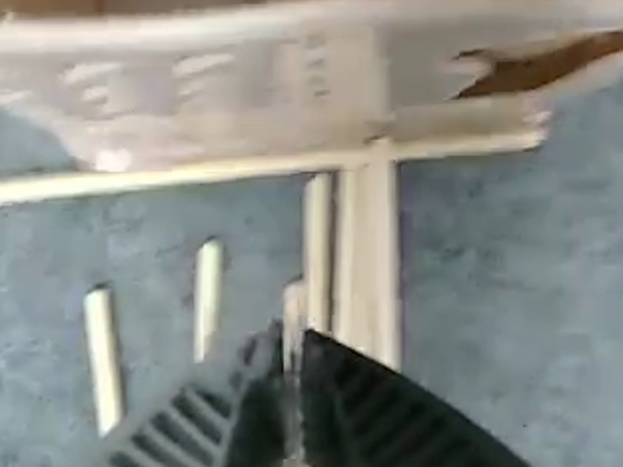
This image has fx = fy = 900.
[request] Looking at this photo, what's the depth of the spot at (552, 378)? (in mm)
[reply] 258 millimeters
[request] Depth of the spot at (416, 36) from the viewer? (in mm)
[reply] 118 millimeters
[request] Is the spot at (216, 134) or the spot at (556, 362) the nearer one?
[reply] The spot at (216, 134)
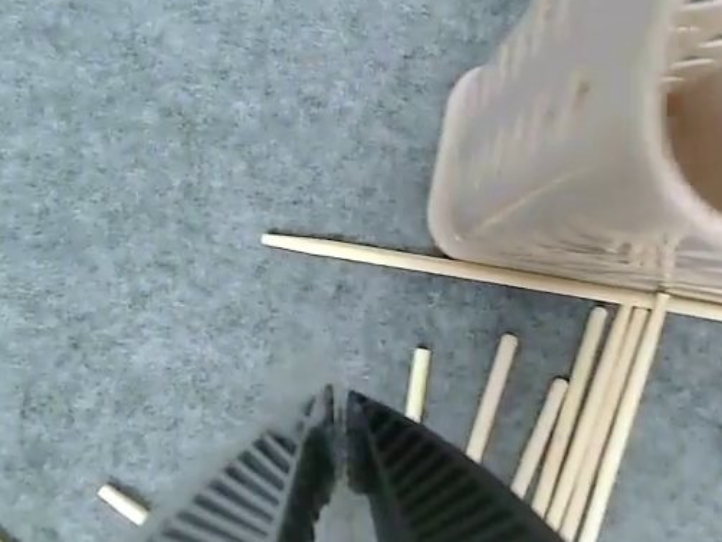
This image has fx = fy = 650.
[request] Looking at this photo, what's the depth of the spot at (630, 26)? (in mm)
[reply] 88 millimeters
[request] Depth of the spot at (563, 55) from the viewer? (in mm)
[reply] 120 millimeters
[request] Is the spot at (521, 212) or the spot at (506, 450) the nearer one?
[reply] The spot at (521, 212)
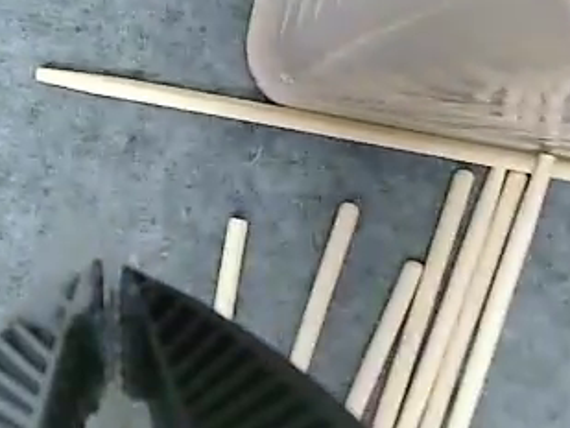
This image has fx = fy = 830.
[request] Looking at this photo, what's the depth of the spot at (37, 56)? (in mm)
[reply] 222 millimeters
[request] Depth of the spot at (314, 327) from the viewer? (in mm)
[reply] 245 millimeters
